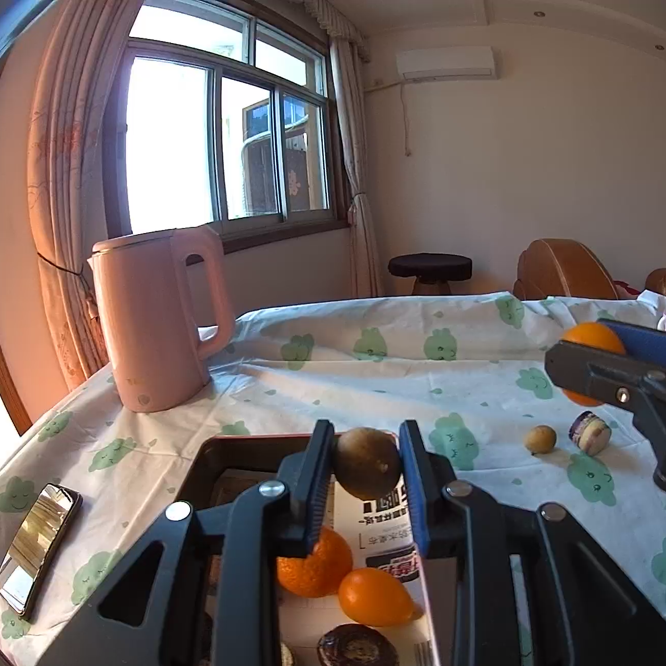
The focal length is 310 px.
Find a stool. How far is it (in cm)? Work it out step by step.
Pixel: (429, 269)
Edges: (390, 274), (472, 274)
Span in pixels = 472 − 390 = 82 px
Actual span ≈ 55.8 cm
Distance = focal length × actual span / span in pixels = 310 × 55.8 / 82 = 211.0 cm
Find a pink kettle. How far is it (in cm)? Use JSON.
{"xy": [154, 318], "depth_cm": 30.1}
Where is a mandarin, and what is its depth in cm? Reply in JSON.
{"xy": [319, 569], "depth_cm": 13.1}
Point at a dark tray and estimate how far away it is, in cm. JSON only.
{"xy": [206, 460], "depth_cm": 20.6}
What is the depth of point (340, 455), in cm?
10.2
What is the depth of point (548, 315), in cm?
39.6
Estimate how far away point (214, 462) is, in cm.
21.7
